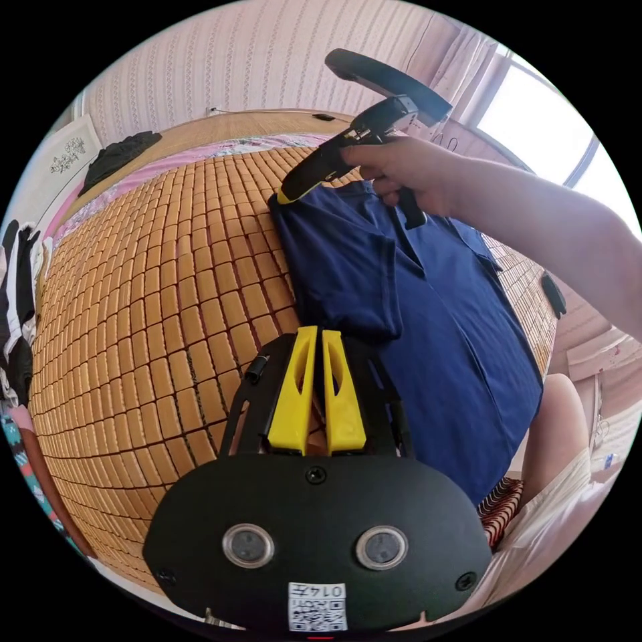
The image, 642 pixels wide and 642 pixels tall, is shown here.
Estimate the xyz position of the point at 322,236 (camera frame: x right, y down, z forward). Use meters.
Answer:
(-0.003, -0.123, 0.233)

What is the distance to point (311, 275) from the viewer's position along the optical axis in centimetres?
20.4

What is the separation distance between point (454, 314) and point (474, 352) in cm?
6.5

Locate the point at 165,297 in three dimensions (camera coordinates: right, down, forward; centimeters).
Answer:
(-18.4, -3.5, 17.0)

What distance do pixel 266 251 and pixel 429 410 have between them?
0.888ft

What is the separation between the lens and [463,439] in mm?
171

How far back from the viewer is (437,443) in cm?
16.6

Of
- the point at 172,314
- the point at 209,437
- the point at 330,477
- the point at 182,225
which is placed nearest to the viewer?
the point at 330,477

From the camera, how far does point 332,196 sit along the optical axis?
28.0cm

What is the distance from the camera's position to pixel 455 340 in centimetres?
22.1

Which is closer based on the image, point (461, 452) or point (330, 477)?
point (330, 477)

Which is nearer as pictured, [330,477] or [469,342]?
[330,477]

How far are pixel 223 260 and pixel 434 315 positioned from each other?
28.2 centimetres

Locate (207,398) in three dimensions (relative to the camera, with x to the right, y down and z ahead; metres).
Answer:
(-0.107, 0.065, 0.146)

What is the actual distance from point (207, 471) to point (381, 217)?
0.380m

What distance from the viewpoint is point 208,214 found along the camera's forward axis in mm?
225

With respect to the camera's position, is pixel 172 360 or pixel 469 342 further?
pixel 469 342

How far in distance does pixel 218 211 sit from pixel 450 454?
1.511ft

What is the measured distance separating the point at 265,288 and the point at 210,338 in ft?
0.259

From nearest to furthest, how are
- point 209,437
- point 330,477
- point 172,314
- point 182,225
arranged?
point 330,477
point 209,437
point 172,314
point 182,225

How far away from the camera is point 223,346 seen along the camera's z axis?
167mm

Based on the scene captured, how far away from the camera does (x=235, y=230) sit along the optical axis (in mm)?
220

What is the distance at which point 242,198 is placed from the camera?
0.251 meters
